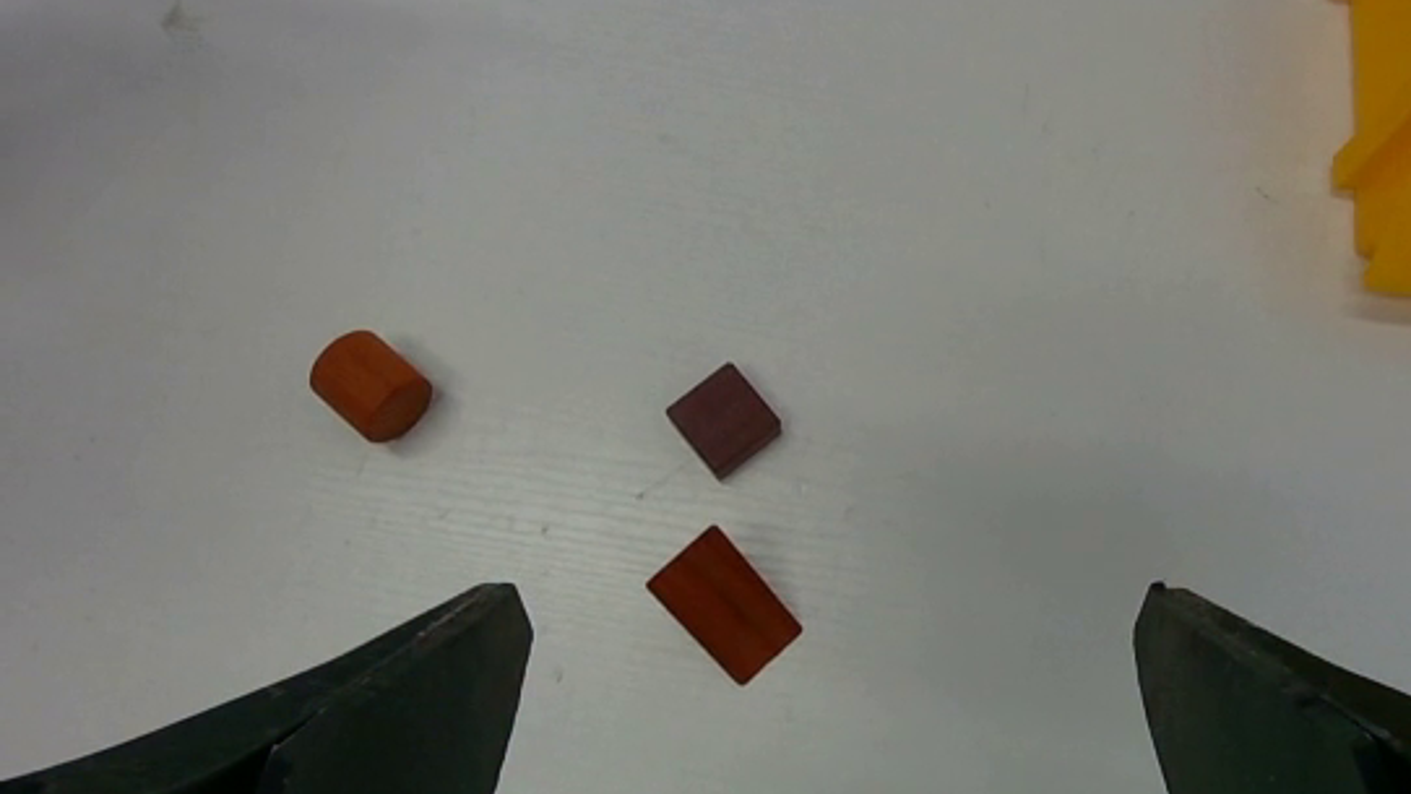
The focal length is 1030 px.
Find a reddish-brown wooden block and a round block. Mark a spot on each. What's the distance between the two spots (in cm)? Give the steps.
Reddish-brown wooden block: at (709, 587), depth ≈ 33.0 cm
Round block: at (373, 389), depth ≈ 34.4 cm
Difference across the image ≈ 13.2 cm
Depth difference = 34.4 - 33.0 = 1.4 cm
Distance = sqrt(difference across the image^2 + depth difference^2) = sqrt(13.2^2 + 1.4^2) = 13.3 cm
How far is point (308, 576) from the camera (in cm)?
35.6
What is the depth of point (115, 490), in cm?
36.2
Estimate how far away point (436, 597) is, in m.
0.355
